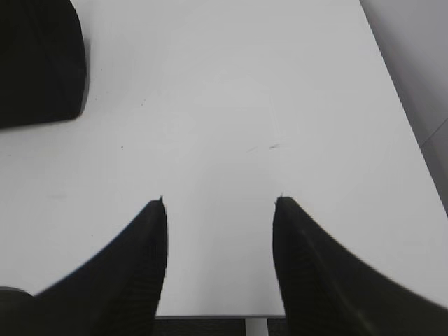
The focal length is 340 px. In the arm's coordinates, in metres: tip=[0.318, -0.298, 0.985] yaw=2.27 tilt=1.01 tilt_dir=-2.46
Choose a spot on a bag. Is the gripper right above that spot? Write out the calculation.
Bag: at (38, 62)
Going straight down, the gripper lands at: (210, 320)
Gap right in the image ≈ -0.171 m
Gap up in the image ≈ 0.219 m
Image right, in the arm's axes = (cos(yaw), sin(yaw)) = (cos(2.27), sin(2.27)) = (-0.644, 0.765)
Image up, in the arm's axes = (-sin(yaw), cos(yaw)) = (-0.765, -0.644)
Move = gap right × image right + gap up × image up = -0.171 × (-0.644, 0.765) + 0.219 × (-0.765, -0.644) = (-0.057, -0.272) m
Target = tip + move = (0.318, -0.298) + (-0.057, -0.272) = (0.261, -0.570) m
Length of the move = √((-0.057)² + (-0.272)²) = 0.278 m
Lined up (within 0.02 m)? 0.278 ≥ 0.02, so no
